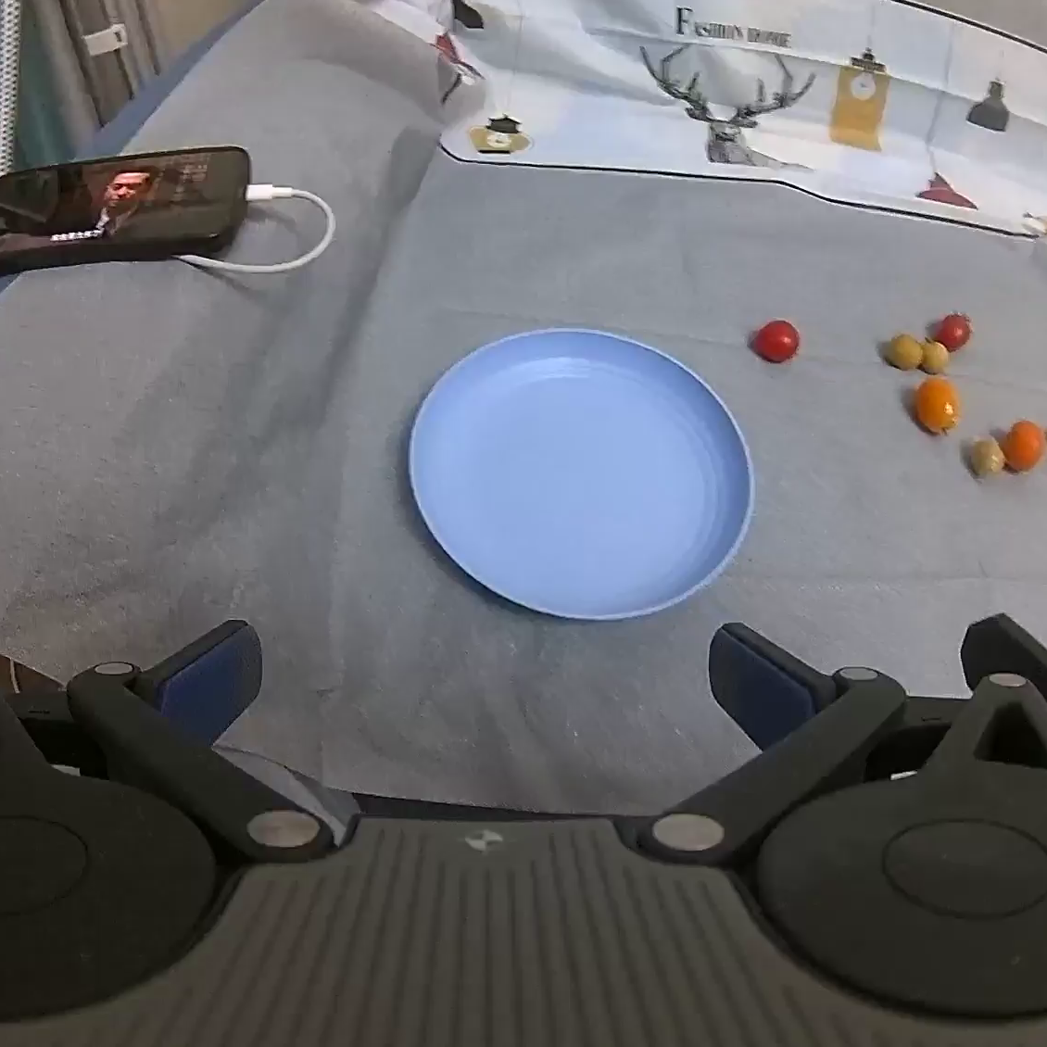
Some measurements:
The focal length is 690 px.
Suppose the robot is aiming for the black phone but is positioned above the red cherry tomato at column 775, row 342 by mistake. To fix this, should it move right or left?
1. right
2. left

2.

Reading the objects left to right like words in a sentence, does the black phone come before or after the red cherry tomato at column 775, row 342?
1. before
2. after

1.

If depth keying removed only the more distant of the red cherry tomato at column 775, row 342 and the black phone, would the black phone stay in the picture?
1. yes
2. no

1.

